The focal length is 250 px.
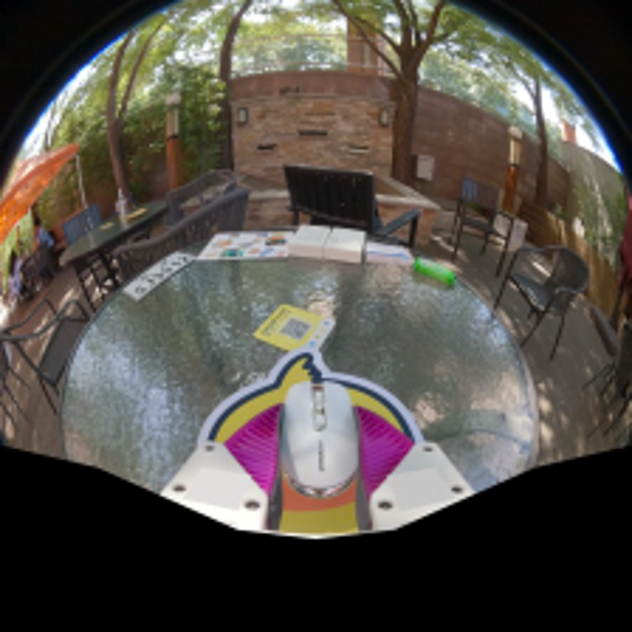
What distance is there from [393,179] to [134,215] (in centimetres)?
383.2

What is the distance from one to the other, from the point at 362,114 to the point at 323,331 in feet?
13.457

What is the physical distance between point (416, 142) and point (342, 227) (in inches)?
147.87

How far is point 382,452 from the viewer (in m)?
0.095

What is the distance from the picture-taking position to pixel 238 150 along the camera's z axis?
10.563ft

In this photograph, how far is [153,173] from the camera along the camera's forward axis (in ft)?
9.261

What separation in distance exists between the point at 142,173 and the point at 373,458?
4650 mm

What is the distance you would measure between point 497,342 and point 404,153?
13.336 ft

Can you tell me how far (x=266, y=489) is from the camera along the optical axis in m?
0.071

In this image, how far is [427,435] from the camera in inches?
8.50

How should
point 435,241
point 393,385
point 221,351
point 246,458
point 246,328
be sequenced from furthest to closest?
1. point 435,241
2. point 246,328
3. point 221,351
4. point 393,385
5. point 246,458

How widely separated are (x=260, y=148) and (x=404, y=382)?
13.639 ft

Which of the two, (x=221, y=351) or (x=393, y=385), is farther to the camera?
(x=221, y=351)

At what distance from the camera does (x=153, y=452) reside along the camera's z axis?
18.4 cm

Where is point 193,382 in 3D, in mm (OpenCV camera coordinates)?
(-147, 80, 261)

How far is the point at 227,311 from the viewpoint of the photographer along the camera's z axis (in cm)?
36.4

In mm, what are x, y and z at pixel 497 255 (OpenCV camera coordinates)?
(2356, -777, 2482)

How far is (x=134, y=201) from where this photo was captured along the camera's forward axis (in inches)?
117.11

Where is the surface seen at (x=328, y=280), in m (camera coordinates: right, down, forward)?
(0.022, -0.061, 0.436)

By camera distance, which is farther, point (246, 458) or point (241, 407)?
point (241, 407)

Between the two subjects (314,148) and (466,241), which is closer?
(466,241)

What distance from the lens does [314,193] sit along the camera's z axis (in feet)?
3.309

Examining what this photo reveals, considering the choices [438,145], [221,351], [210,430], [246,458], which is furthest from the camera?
[438,145]
